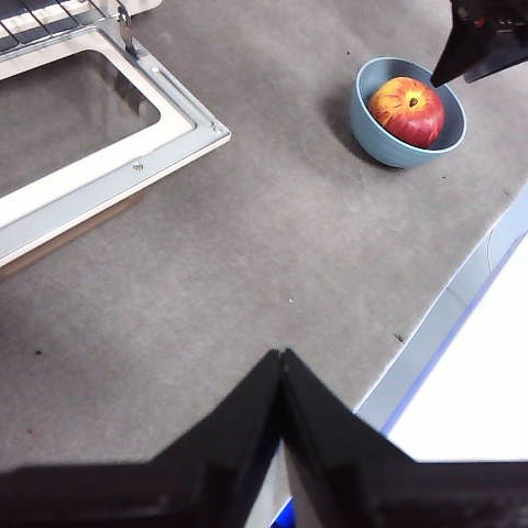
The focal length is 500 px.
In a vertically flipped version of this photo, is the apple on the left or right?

right

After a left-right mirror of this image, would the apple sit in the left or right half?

left

